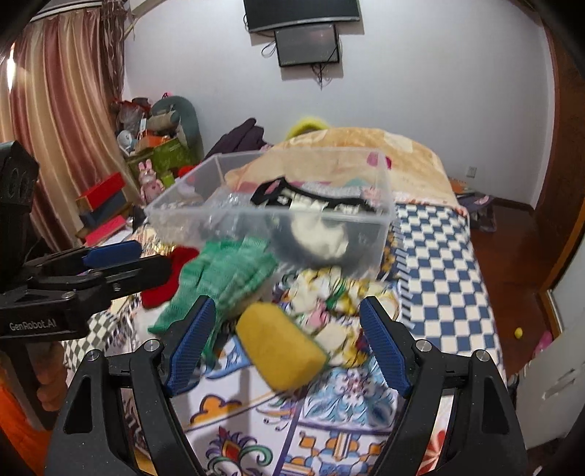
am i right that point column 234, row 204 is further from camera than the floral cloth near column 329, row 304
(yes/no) Yes.
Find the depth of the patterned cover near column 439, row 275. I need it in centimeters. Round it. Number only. 18
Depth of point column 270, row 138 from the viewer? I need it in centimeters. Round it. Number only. 157
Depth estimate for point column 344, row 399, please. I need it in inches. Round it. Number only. 5
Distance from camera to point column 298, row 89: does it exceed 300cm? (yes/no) No.
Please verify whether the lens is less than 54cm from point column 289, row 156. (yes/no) Yes.
